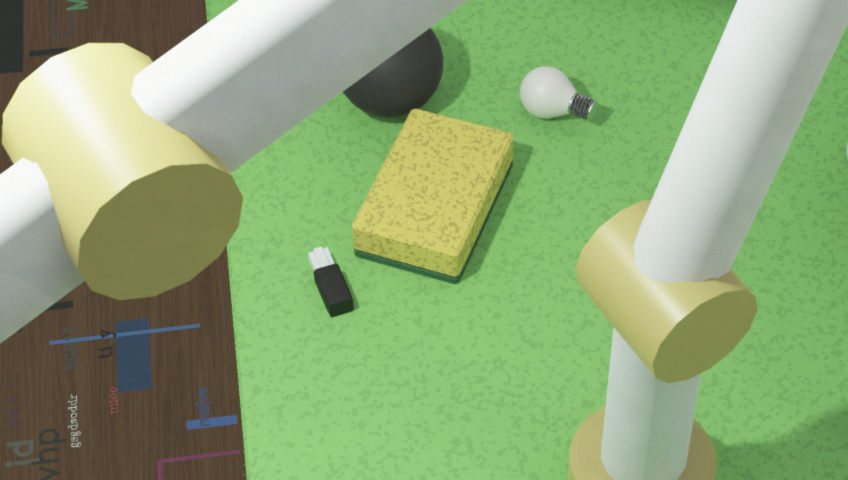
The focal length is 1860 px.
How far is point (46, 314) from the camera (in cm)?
189.2
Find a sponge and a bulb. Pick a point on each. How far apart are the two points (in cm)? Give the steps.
Sponge: at (433, 196), depth ≈ 107.0 cm
Bulb: at (554, 95), depth ≈ 112.4 cm
Gap in the image plane ≈ 9.6 cm
Depth gap = 112.4 − 107.0 = 5.4 cm
Distance = √(gap in the image plane² + depth gap²) = √(9.6² + 5.4²) = 11.0 cm
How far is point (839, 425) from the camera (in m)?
0.998
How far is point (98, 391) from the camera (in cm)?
183.0
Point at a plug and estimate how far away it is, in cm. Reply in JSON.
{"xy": [330, 283], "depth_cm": 105.1}
